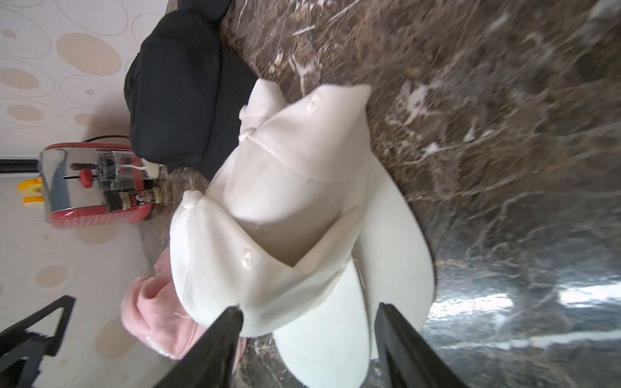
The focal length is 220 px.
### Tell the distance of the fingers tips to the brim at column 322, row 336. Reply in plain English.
About 16.4cm.

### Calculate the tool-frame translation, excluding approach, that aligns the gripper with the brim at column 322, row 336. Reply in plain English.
Move the gripper 1.3cm right and 14.2cm down.

